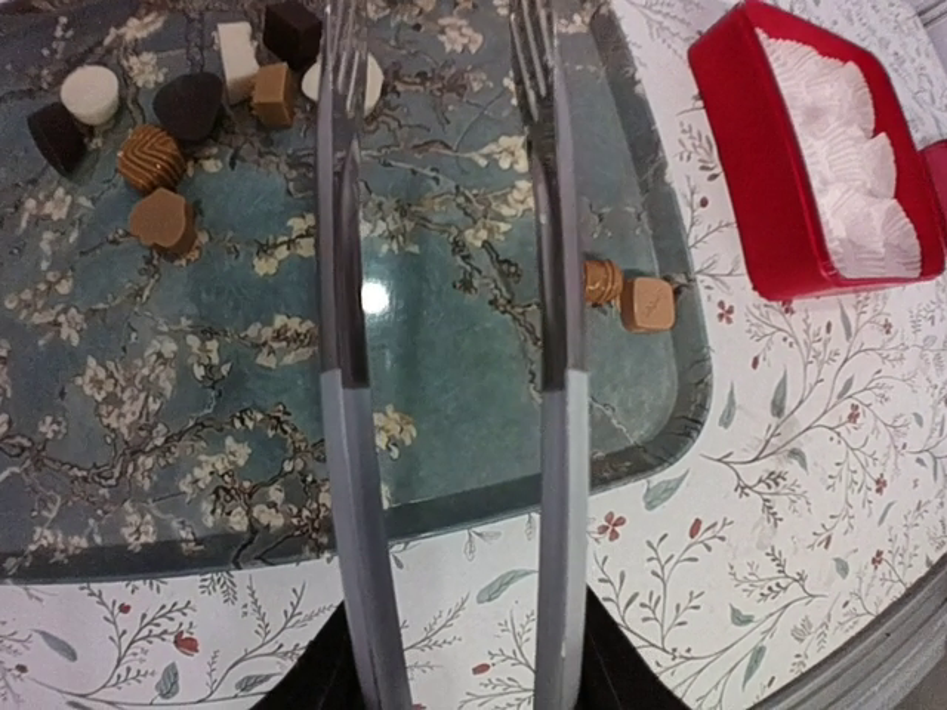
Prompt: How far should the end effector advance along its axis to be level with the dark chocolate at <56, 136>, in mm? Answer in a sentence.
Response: The gripper's remaining advance to be level with the dark chocolate at <56, 136> is 117 millimeters.

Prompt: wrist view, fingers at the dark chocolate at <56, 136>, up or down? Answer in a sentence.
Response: Pointing the TCP at the dark chocolate at <56, 136> means moving it in the image up.

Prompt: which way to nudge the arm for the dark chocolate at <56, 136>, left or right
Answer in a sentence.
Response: With respect to the fingers, the dark chocolate at <56, 136> is located on the left.

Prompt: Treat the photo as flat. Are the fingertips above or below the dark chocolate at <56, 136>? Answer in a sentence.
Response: The fingertips appear below the dark chocolate at <56, 136> in the photo.

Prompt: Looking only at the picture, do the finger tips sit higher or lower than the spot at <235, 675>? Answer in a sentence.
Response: In the picture, the finger tips appear higher than the spot at <235, 675>.

